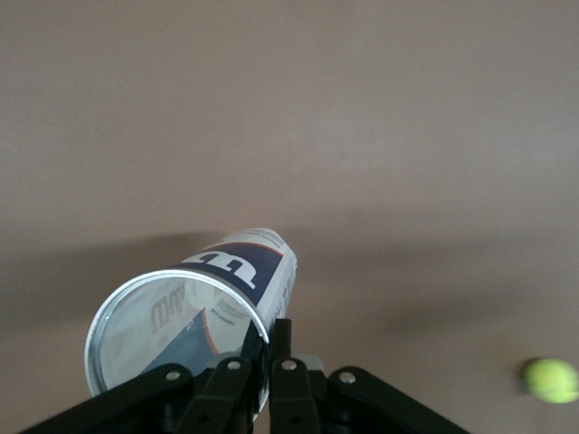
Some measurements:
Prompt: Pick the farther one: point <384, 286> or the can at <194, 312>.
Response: Point <384, 286>.

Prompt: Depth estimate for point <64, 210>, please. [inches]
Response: 14.8 inches.

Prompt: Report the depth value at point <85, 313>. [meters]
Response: 0.393 meters.

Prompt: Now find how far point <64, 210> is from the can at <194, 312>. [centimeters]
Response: 25.0 centimeters.

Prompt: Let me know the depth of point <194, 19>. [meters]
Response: 0.394 meters.

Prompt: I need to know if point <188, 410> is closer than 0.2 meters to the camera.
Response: Yes.

